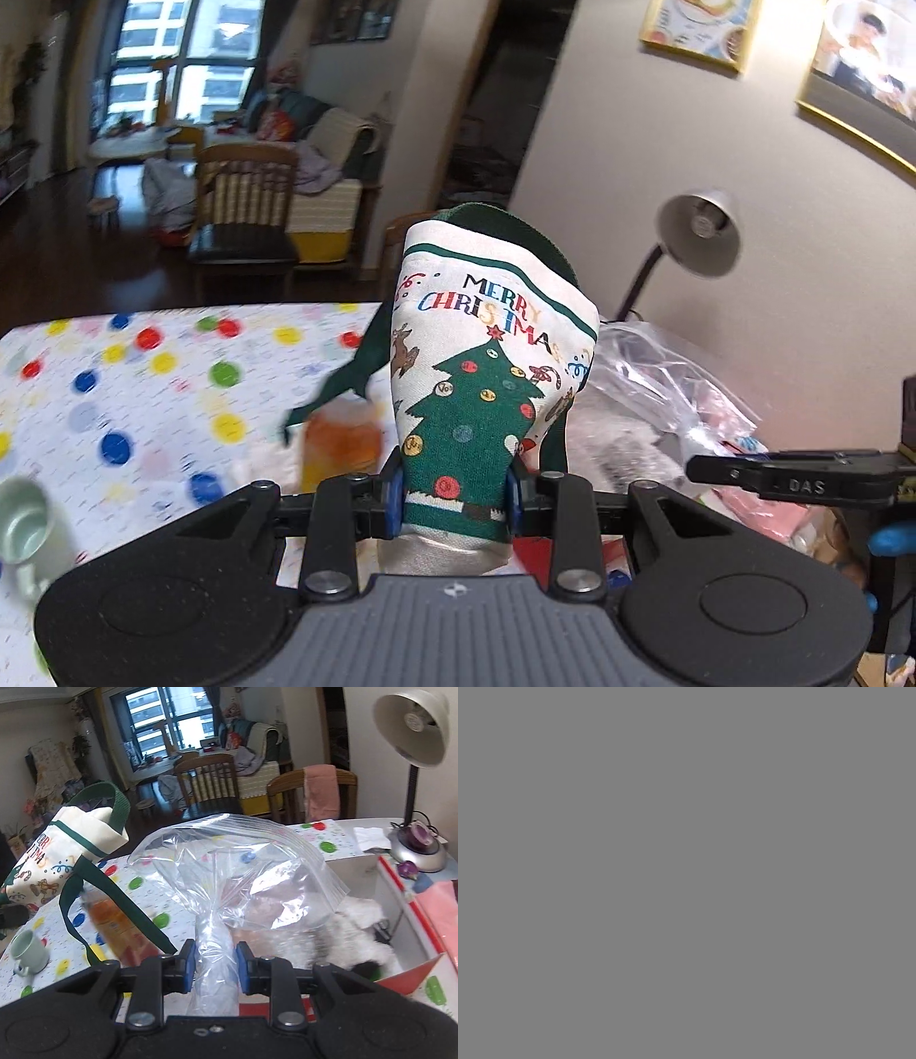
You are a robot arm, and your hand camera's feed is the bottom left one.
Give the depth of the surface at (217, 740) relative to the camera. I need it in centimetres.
About 396.7 cm
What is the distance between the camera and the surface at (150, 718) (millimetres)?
About 3907 mm
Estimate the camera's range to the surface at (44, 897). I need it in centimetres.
About 16.8 cm
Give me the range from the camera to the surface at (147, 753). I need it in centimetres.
About 427.5 cm
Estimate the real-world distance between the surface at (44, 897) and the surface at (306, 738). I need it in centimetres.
About 210.2 cm
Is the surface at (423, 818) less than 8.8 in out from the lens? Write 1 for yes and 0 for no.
0
